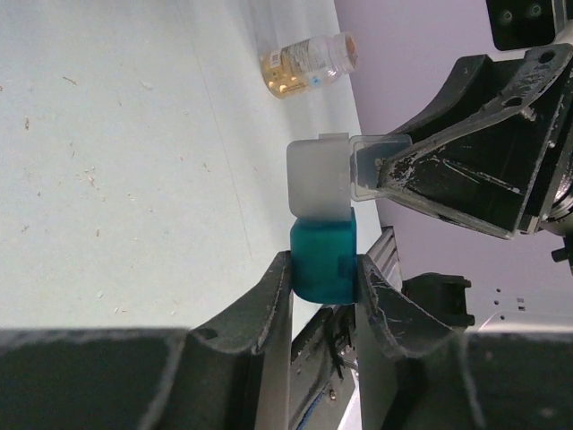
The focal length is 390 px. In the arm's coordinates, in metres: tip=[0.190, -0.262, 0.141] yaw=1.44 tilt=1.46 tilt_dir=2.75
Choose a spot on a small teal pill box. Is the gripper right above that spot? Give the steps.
Small teal pill box: at (321, 256)
Where the gripper would land: (88, 295)
Gap right in the image ≈ -0.023 m, ignoring height (the point only appears right of the landing spot because of the viewpoint)
Gap up in the image ≈ -0.005 m, ignoring height (the point only appears above the landing spot because of the viewpoint)
Image right, in the arm's axes = (cos(yaw), sin(yaw)) = (cos(1.44), sin(1.44)) = (0.130, 0.991)
Image up, in the arm's axes = (-sin(yaw), cos(yaw)) = (-0.991, 0.130)
Move = gap right · image right + gap up · image up = -0.023 · (0.130, 0.991) + (-0.005) · (-0.991, 0.130) = (0.002, -0.023) m
New position = tip + move = (0.190, -0.262) + (0.002, -0.023) = (0.192, -0.285) m
Length of the move = √(0.002² + (-0.023)²) = 0.023 m
Lined up (within 0.02 m)? 0.023 ≥ 0.02, so no
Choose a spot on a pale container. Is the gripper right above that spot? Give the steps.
Pale container: at (309, 65)
Where the gripper would land: (88, 295)
Gap right in the image ≈ 0.131 m
Gap up in the image ≈ 0.254 m
Image right, in the arm's axes = (cos(yaw), sin(yaw)) = (cos(1.44), sin(1.44)) = (0.130, 0.991)
Image up, in the arm's axes = (-sin(yaw), cos(yaw)) = (-0.991, 0.130)
Move = gap right · image right + gap up · image up = 0.131 · (0.130, 0.991) + 0.254 · (-0.991, 0.130) = (-0.235, 0.163) m
New position = tip + move = (0.190, -0.262) + (-0.235, 0.163) = (-0.045, -0.099) m
Length of the move = √((-0.235)² + 0.163²) = 0.286 m
Lined up (within 0.02 m)? 0.286 ≥ 0.02, so no
